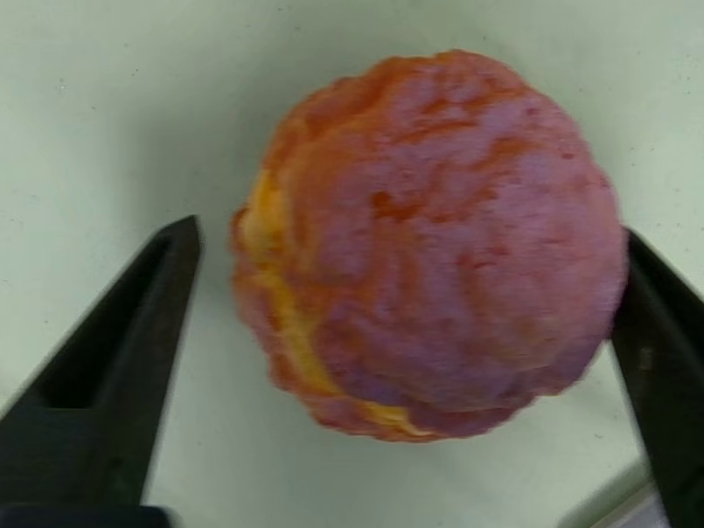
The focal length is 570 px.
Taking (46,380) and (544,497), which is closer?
(46,380)

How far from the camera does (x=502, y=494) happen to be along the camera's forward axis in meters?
0.155

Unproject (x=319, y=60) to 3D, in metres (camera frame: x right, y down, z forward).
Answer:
(-0.007, -0.046, 0.129)

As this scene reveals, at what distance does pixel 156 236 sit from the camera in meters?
0.107

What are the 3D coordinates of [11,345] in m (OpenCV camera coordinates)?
(-0.088, 0.021, 0.143)

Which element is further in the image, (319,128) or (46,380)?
(319,128)

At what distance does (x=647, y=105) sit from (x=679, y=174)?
1.8 centimetres

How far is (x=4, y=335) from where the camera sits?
0.142 m

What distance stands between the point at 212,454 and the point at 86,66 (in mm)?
102

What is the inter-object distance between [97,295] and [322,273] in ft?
0.244

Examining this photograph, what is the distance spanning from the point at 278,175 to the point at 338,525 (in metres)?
0.106

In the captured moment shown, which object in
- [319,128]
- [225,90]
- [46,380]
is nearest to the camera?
[46,380]

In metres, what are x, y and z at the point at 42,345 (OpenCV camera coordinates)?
(-0.080, 0.021, 0.143)

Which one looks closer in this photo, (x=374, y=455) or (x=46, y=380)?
(x=46, y=380)

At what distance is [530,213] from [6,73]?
0.392ft

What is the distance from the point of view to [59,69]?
128 millimetres

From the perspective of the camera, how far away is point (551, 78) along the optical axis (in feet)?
0.428

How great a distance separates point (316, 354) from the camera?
0.102 meters

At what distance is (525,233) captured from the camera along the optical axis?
9.4 centimetres

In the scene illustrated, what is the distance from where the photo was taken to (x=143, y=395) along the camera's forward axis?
0.088 meters

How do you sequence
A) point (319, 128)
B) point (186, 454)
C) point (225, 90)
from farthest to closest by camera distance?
point (186, 454) > point (225, 90) > point (319, 128)

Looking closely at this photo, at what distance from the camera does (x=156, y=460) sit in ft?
0.495
